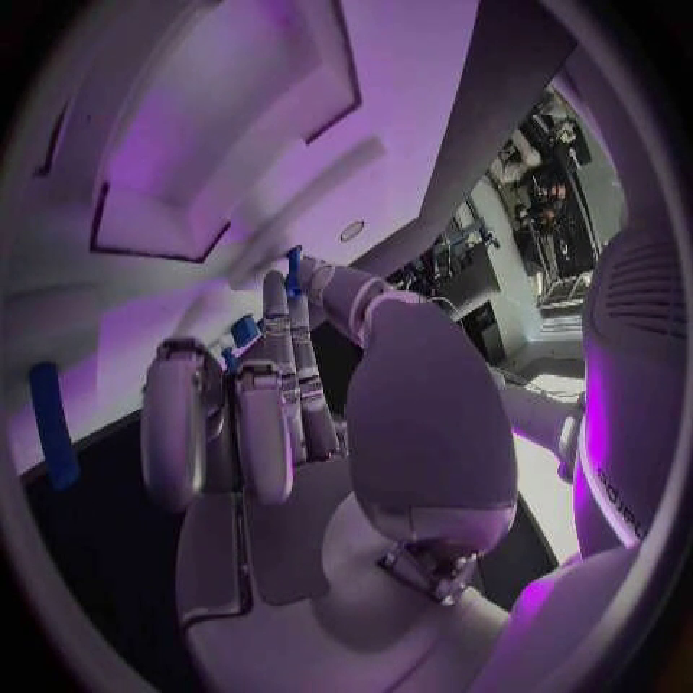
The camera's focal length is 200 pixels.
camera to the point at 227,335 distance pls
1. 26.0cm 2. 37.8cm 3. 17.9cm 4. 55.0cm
3.
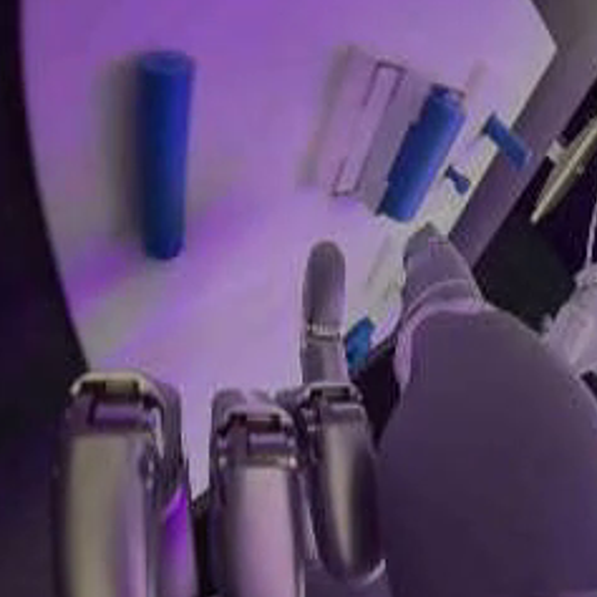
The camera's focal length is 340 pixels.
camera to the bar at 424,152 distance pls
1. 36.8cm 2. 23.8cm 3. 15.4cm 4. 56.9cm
3.
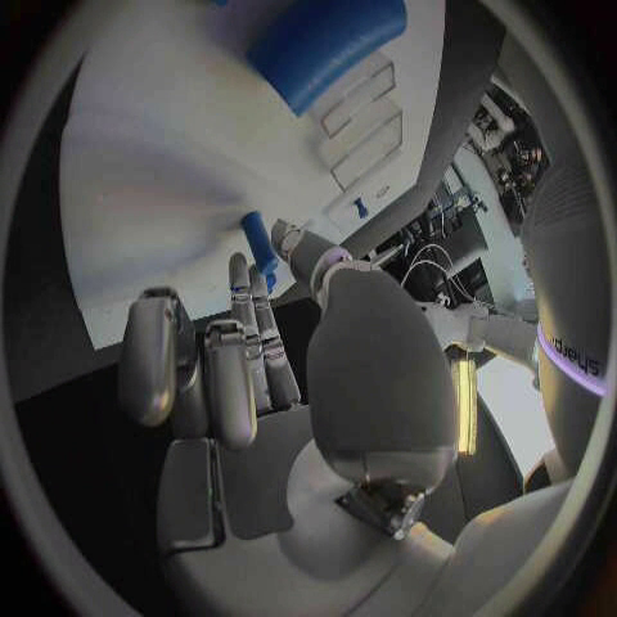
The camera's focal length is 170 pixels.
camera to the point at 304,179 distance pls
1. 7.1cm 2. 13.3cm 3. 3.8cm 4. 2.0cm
2.
